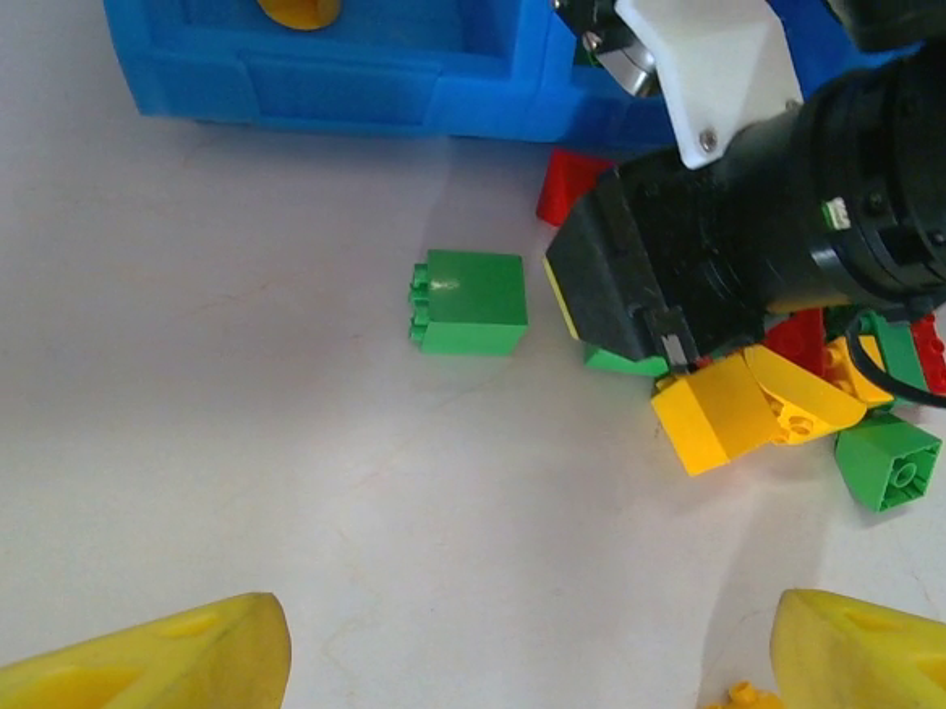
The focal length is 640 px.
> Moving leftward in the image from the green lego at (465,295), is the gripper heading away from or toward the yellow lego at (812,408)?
Away from.
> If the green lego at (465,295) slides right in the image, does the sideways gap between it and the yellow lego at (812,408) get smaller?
Yes.
